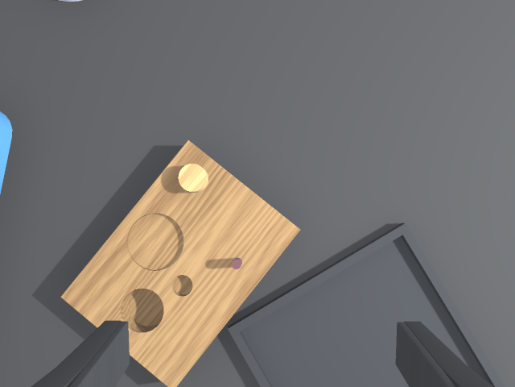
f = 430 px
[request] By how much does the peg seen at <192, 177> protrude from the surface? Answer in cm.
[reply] 1.2 cm
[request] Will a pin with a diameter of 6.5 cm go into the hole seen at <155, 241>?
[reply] no
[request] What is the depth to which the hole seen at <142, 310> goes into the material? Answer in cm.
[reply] 2.1 cm
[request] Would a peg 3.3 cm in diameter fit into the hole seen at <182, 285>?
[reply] no
